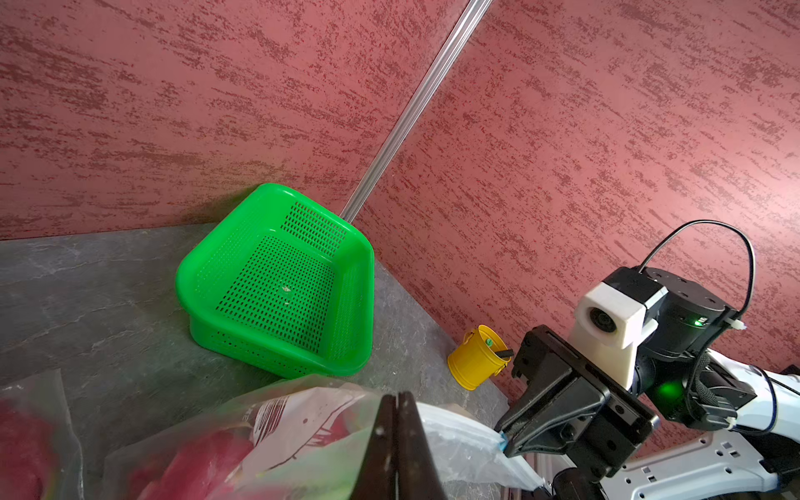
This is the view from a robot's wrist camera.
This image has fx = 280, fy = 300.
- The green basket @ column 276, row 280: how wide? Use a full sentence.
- The real-world width of the green basket @ column 276, row 280 is close to 268 mm.
